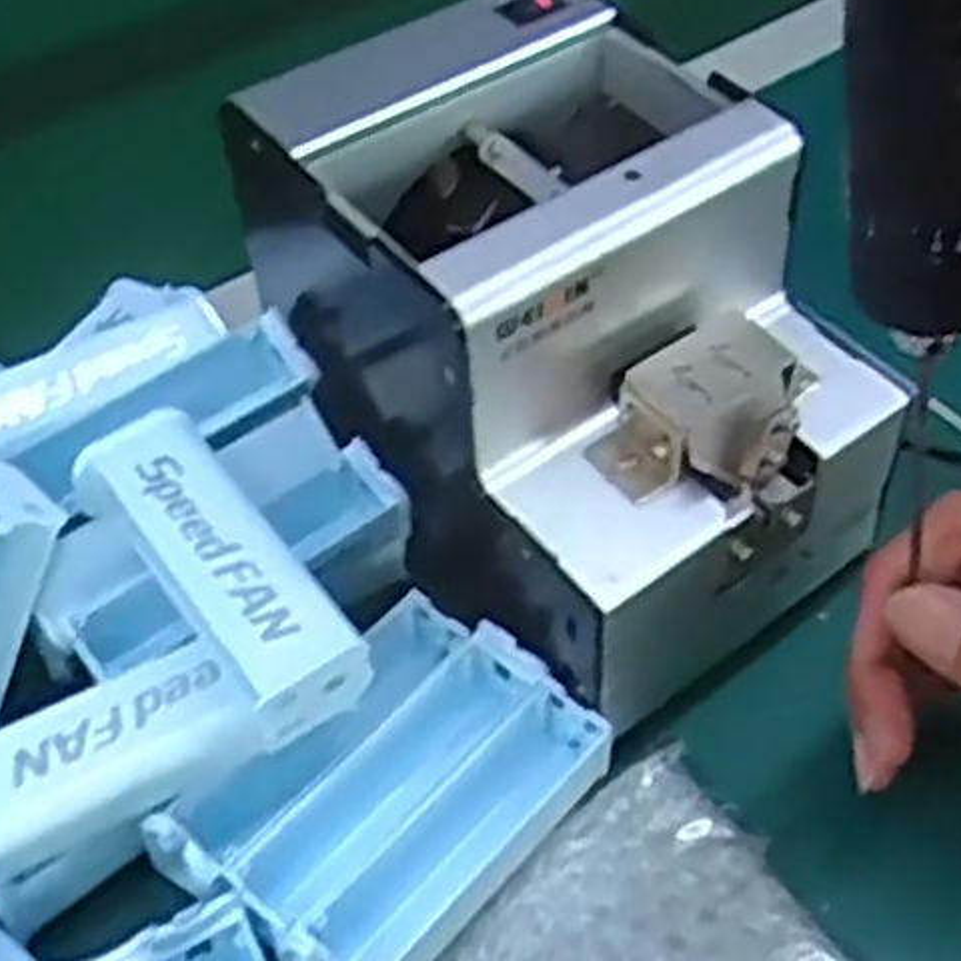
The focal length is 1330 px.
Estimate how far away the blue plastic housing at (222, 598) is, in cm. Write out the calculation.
Edges: (108, 434), (329, 718)
Real size ≈ 9.8 cm
Size in pixels = √((329 − 108)² + (718 − 434)²) = 360 px
Distance from the camera = focal length × real size ÷ size in pixels = 1330 × 9.8 ÷ 360 = 36.2 cm
